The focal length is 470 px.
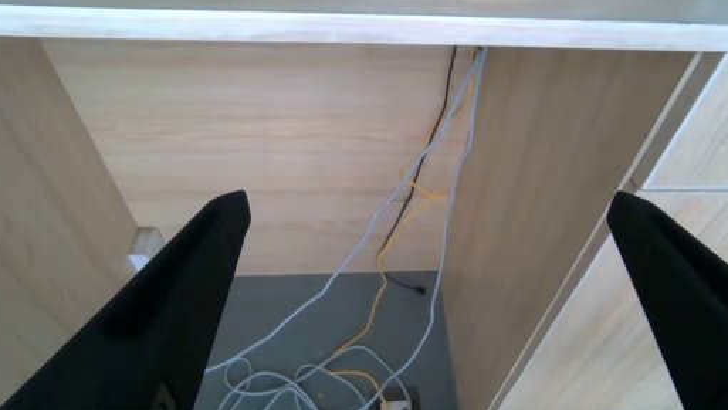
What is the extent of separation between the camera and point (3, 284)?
726 mm

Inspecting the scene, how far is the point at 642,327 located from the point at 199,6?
1.900ft

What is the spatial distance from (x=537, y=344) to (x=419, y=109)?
49.4cm

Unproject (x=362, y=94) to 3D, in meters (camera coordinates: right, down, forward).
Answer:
(0.001, -0.204, 0.887)

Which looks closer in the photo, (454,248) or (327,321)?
(454,248)

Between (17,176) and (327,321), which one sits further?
(327,321)

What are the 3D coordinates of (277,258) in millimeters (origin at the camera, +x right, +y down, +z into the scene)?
(-219, 141, 1235)

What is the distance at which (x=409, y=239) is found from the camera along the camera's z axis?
3.851 feet

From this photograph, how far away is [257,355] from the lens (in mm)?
1135

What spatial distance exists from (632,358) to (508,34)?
0.542m

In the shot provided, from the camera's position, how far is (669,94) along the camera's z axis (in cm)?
33.1

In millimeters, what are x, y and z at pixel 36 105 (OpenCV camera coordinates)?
(-528, -160, 812)

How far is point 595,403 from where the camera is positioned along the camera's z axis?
0.736 m

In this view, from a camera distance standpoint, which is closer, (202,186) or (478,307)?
(478,307)

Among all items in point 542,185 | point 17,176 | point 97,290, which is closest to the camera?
point 542,185

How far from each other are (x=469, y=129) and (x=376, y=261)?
468 millimetres

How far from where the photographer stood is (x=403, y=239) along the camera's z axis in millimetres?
1174

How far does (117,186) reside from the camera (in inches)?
41.03

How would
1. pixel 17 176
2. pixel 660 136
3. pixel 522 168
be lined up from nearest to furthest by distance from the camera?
1. pixel 660 136
2. pixel 522 168
3. pixel 17 176

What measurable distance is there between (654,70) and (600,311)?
0.287 metres

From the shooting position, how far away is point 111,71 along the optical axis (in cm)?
85.8

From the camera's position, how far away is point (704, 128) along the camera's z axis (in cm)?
32.7

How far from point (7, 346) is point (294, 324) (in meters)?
0.581
